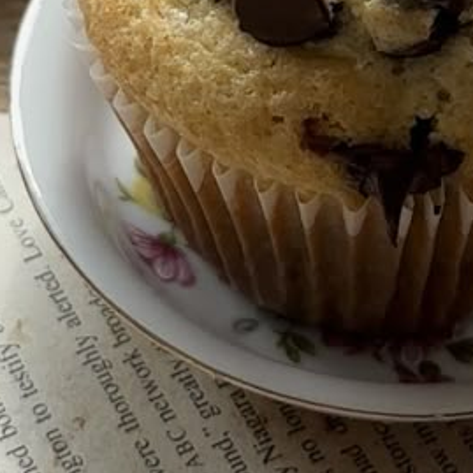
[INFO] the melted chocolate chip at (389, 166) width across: 0.7 inches
